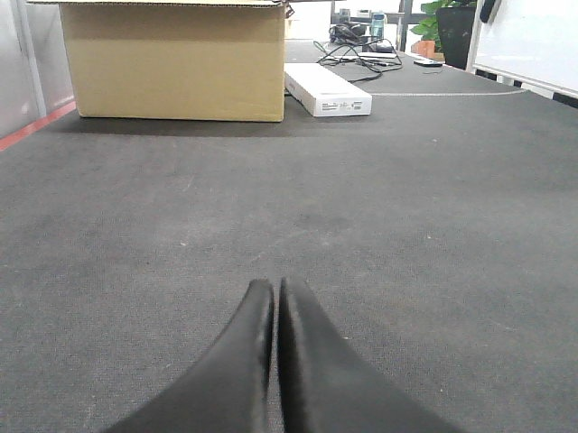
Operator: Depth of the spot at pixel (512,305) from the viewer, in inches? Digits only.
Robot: 15.8
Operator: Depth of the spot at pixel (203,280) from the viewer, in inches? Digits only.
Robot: 17.0
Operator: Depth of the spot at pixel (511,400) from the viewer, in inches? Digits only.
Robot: 12.1
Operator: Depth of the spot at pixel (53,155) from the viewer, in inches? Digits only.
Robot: 30.1
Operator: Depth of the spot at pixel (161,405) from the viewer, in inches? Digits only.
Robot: 2.5
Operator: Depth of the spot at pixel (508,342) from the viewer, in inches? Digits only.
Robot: 14.2
